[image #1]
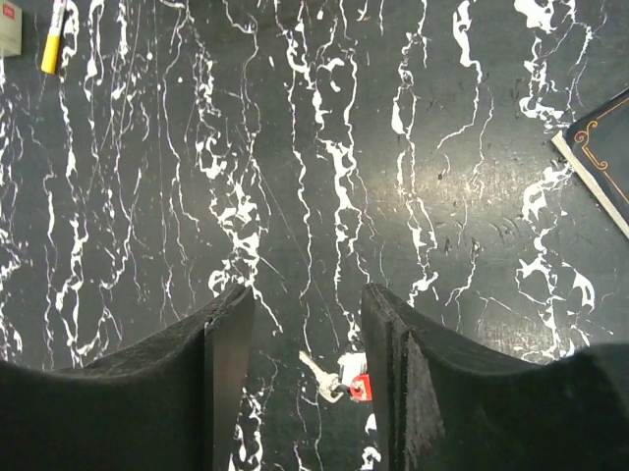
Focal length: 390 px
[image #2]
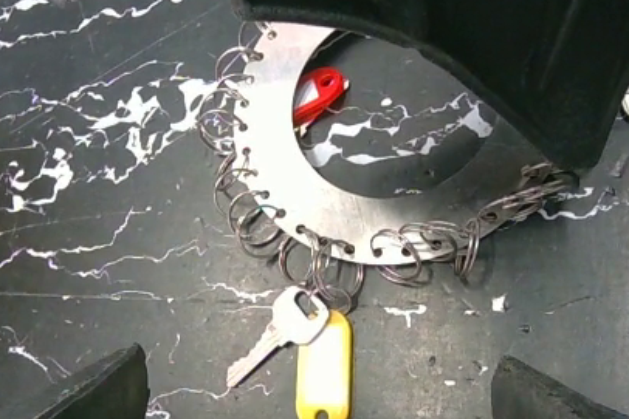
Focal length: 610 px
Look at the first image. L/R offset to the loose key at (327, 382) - 0.8 inches right
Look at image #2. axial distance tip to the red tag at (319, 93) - 6.1 inches
